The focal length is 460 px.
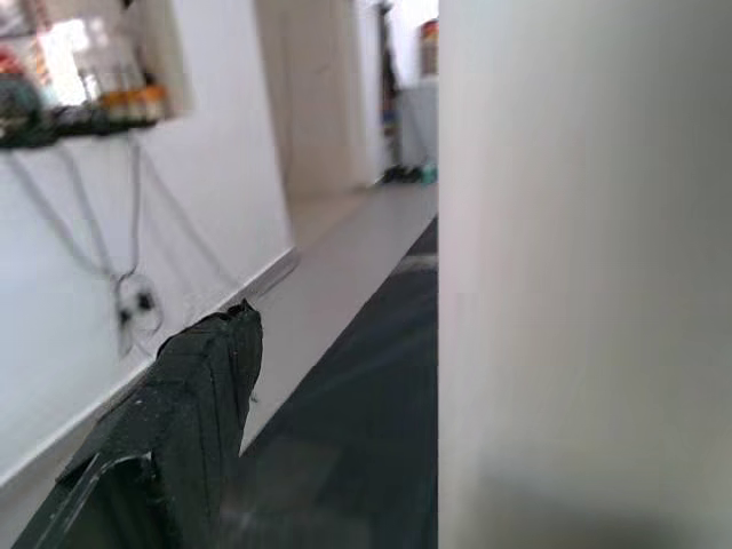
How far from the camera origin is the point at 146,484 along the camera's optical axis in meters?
0.060

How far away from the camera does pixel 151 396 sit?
0.069m

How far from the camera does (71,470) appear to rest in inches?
2.39

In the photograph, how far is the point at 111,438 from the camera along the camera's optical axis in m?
0.062

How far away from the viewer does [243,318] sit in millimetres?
101

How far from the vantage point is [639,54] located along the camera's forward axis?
0.073 m

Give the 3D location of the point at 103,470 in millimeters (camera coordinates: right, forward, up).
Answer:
(-33, 58, -25)

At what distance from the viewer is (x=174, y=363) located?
0.077 metres

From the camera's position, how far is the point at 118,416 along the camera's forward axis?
66mm

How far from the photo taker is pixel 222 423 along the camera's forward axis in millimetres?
80

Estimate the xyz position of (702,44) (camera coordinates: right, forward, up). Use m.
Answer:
(0.052, 0.071, 0.035)
